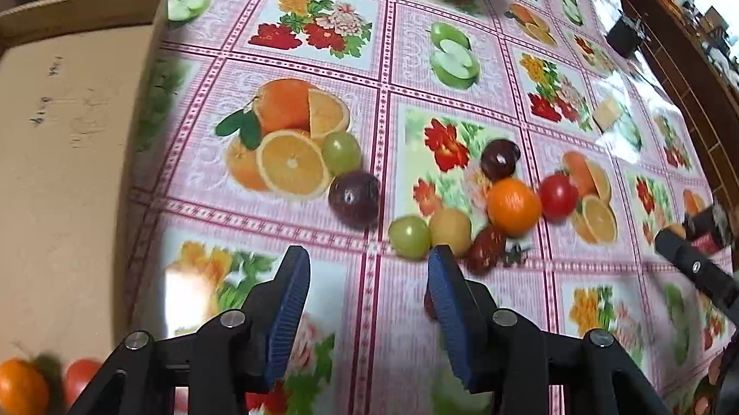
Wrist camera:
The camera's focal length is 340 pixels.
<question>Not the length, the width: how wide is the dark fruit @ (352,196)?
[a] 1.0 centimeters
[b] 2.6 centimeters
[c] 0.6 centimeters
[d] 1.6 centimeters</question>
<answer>[b]</answer>
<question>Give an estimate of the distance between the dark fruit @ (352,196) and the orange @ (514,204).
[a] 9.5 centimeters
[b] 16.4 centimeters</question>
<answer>[a]</answer>
